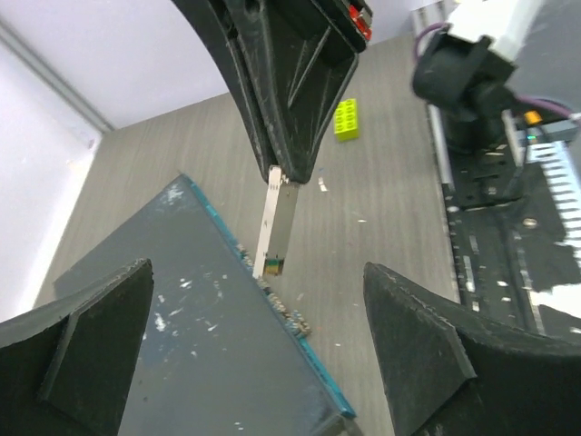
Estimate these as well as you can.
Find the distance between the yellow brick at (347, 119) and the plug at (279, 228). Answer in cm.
roughly 43.4 centimeters
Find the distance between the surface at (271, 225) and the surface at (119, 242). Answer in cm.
roughly 49.9 centimeters
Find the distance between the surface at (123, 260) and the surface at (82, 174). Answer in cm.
roughly 37.5 centimeters
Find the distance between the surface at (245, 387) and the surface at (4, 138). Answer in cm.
roughly 67.3 centimeters
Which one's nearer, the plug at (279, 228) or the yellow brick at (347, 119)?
the plug
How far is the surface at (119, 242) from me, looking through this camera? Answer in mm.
roughly 609 millimeters
